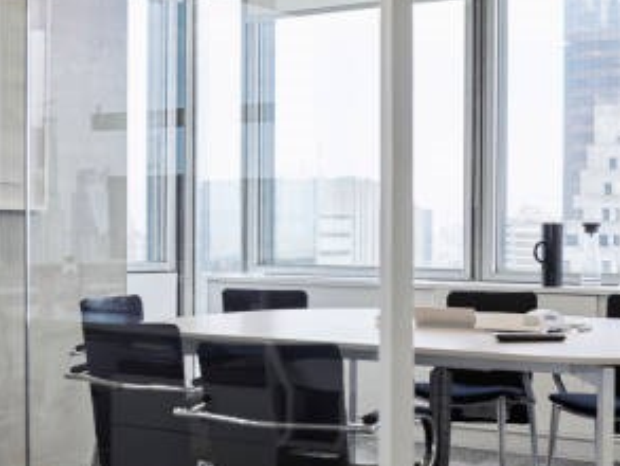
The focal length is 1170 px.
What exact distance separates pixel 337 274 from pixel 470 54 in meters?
3.96

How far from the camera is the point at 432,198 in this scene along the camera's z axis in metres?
4.54

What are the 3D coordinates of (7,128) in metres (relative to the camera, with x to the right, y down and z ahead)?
(-0.81, -0.28, 3.23)

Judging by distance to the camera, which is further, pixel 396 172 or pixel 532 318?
pixel 532 318

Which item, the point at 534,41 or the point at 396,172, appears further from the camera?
the point at 534,41

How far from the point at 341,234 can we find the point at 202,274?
383 mm

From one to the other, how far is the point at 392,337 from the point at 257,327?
36 cm

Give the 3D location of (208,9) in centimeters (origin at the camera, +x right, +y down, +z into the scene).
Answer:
(-24, -54, 287)

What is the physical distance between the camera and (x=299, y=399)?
107 inches

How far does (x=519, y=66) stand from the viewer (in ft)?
22.4

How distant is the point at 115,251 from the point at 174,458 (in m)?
0.53

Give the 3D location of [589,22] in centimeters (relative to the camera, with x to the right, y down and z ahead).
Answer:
(159, -120, 659)

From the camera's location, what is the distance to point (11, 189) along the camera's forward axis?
10.5 ft

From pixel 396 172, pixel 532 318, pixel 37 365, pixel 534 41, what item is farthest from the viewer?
pixel 534 41

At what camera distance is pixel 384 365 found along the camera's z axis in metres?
2.59

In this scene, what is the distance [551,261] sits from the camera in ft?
20.3

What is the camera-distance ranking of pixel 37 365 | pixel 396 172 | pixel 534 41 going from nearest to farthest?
pixel 396 172 → pixel 37 365 → pixel 534 41

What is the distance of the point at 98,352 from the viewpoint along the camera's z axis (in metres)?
3.01

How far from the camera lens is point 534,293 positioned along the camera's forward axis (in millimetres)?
5696

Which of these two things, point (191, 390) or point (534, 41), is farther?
point (534, 41)

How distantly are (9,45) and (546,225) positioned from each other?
3650 millimetres

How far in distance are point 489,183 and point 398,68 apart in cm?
435

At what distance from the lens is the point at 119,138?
296 cm
